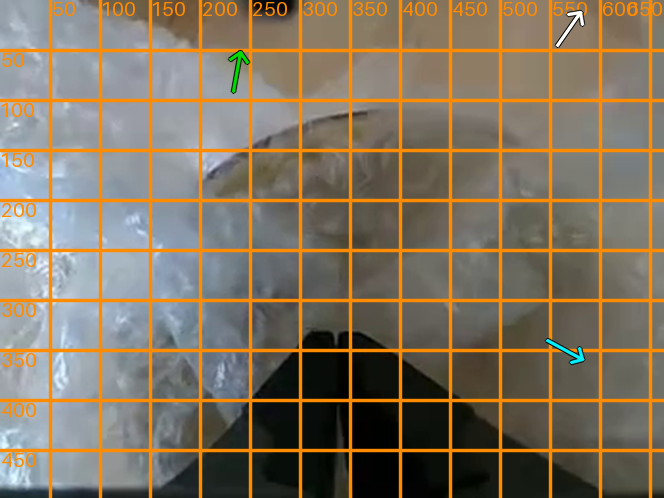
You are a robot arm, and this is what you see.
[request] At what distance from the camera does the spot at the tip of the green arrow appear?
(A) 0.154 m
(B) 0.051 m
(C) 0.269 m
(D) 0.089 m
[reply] C
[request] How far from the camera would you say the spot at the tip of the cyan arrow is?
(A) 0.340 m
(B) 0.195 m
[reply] B
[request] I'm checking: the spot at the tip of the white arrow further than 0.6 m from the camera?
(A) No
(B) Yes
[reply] A
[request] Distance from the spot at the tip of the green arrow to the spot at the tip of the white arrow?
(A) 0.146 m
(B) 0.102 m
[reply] A
